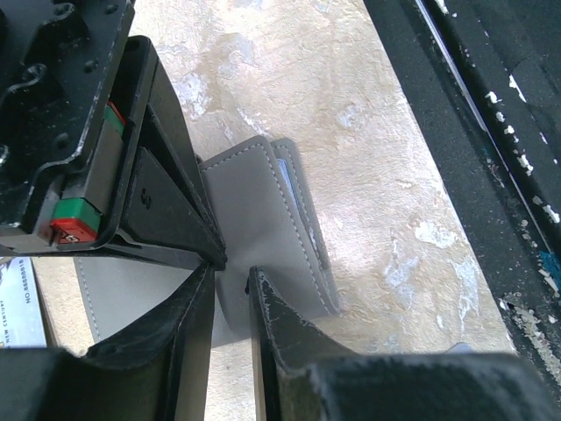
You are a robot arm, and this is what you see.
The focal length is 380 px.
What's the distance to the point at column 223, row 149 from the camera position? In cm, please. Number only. 17.3
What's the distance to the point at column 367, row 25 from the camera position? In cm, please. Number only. 16.3
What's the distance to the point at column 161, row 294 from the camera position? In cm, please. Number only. 15.5
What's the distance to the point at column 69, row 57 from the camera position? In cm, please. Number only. 7.8
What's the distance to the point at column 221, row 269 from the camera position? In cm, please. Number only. 15.2
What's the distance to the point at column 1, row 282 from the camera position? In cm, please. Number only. 19.3
